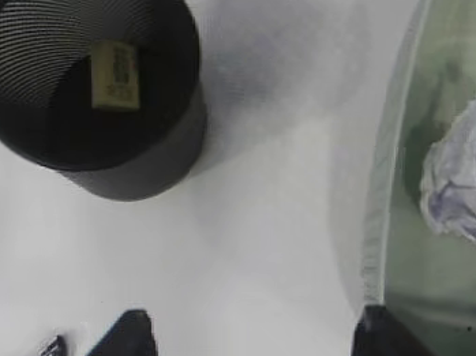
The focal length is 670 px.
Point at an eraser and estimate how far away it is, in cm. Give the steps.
Location: (115, 74)
Opposite edges: (112, 41), (116, 110)
Size in the image = √((116 − 112)² + (110 − 41)²) = 69 px
Physical size ≈ 3.4 cm
Distance from the camera = focal length × physical size ÷ size in the image = 670 × 3.4 ÷ 69 = 33.0 cm
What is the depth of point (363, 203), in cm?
33.8
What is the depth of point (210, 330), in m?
0.329
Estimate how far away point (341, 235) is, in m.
0.336
